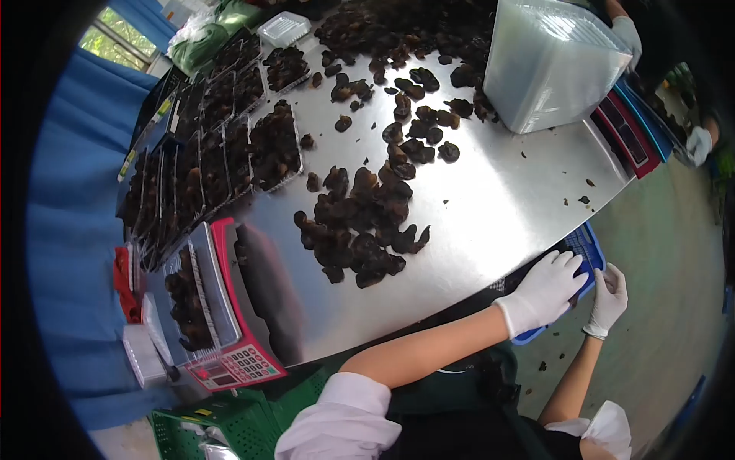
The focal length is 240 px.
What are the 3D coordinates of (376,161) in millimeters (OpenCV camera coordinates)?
(-13, -125, 394)

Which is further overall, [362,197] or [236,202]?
[236,202]

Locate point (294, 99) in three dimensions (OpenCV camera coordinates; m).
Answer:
(-0.219, -0.324, 0.471)

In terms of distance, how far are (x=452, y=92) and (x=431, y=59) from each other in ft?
0.397

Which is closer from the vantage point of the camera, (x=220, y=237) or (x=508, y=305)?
(x=508, y=305)

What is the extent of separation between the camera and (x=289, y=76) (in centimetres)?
45.4

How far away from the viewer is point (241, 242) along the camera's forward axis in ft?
1.402

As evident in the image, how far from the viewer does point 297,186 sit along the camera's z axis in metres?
0.419

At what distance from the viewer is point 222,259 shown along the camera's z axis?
34.2 cm

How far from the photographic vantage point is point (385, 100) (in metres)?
0.413

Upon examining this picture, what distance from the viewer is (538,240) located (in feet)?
1.067

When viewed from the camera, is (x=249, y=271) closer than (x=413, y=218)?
No

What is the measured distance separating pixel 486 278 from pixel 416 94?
0.355 metres

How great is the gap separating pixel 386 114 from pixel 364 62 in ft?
0.639

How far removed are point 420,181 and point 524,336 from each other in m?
0.771

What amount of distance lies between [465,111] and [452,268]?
0.907 ft

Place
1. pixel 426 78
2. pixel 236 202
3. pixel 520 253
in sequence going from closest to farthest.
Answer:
pixel 520 253 → pixel 426 78 → pixel 236 202

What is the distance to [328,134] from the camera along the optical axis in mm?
429

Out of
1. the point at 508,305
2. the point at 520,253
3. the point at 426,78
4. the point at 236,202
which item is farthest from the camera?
the point at 236,202

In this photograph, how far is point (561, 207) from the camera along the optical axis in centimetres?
32.4

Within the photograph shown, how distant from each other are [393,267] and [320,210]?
0.510 ft

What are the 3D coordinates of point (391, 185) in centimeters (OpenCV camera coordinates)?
(1.1, -7.5, 35.8)

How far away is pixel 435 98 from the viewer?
0.396 m
